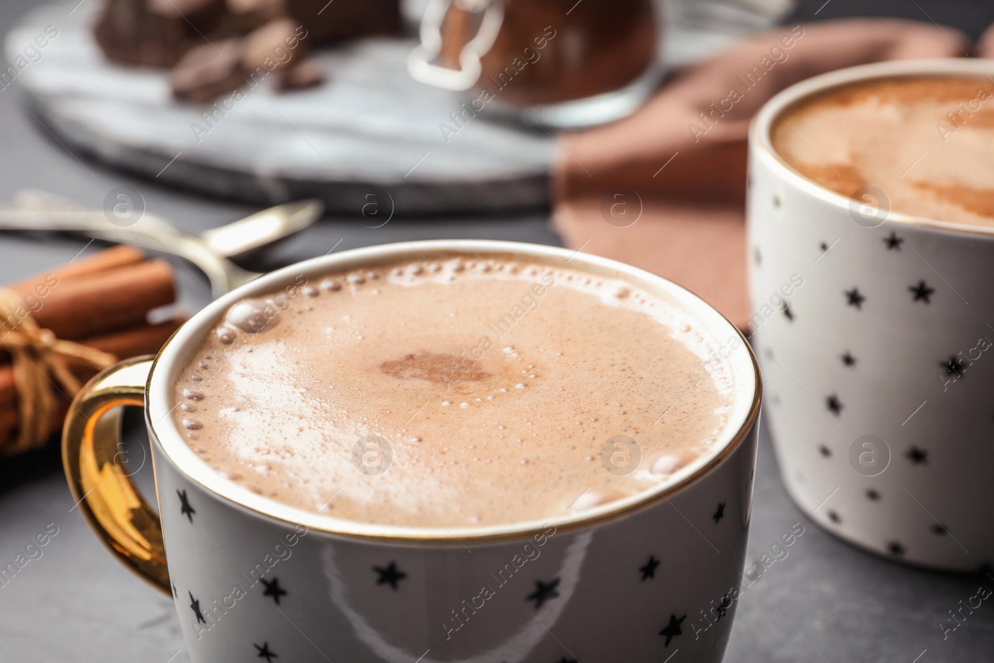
est. distance the pink cloth napkin located at (x=711, y=150) to the gold rim of mug located at (x=463, y=533): 10 inches
physical length of the gold rim of mug located at (x=463, y=533): 3 inches
depth to the gold mug handle located at (x=109, y=471): 10 inches
the chocolate piece located at (x=208, y=71)–the gold mug handle located at (x=109, y=471) distance: 10 inches
depth of the chocolate piece located at (x=208, y=71): 19 inches
